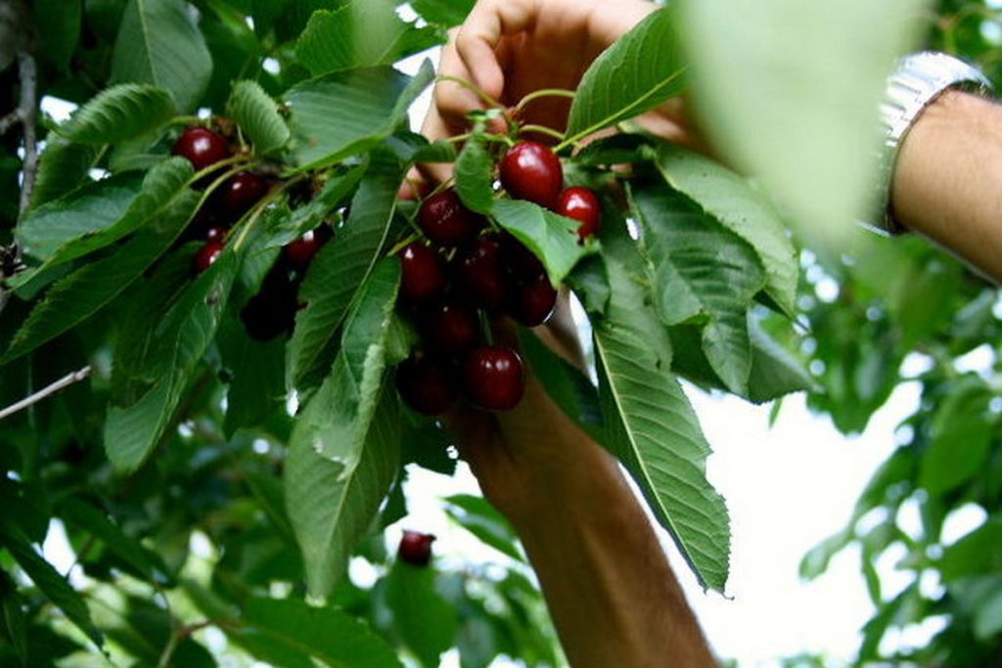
How wide is the wristwatch, so I know how far to open the claw (millimetres)? Reply in plain English.

Looks like 32mm.

In the real world, how long is the dark red cherry at pixel x=483, y=275 (millimetres)? Reply in plain English.

Roughly 25mm.

How far apart are the cherry stem at pixel x=471, y=89 and the wristwatch at pixel x=906, y=111 in real space, point to point (millimetres)? Reply in plain English.

I get 164mm.

Tell me how long the green leaf at pixel x=657, y=420 is, end to end. Give it in millimetres. Reply in plain English.

Looks like 120mm.

Determine the length of the cluster of cherries at pixel x=481, y=286. Give it in millimetres. Reply in plain English.

It's about 97mm long.

